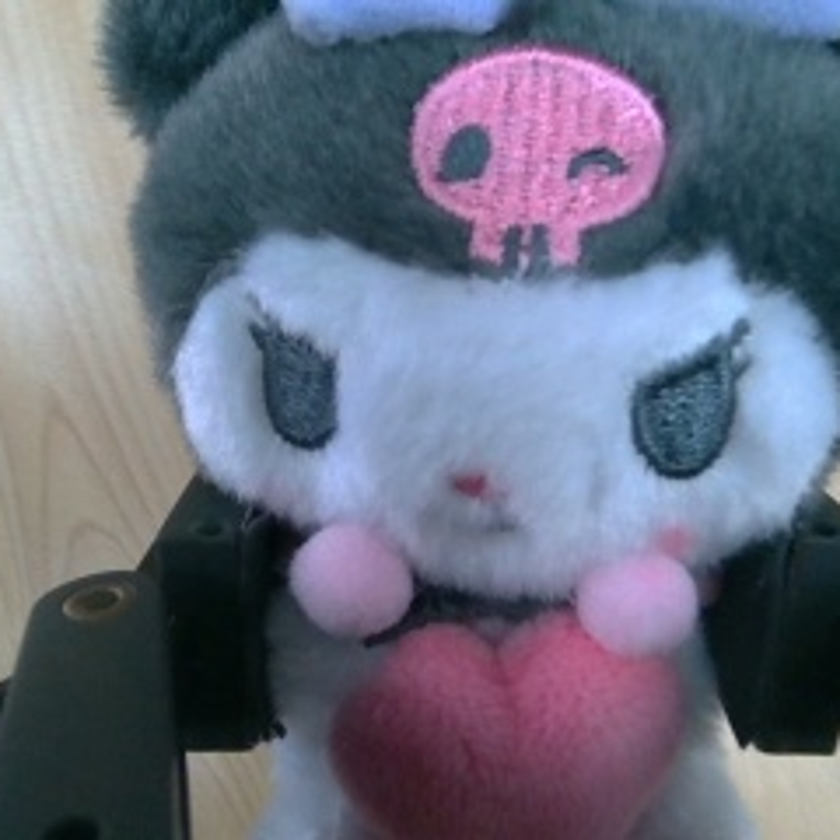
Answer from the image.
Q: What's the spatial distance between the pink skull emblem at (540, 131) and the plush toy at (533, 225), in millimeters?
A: About 7mm apart.
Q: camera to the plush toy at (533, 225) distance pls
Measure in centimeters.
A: The depth is 6cm.
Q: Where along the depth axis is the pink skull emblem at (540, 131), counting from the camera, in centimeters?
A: 6cm from the camera.
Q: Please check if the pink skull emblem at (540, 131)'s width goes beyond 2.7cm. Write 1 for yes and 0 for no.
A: 0
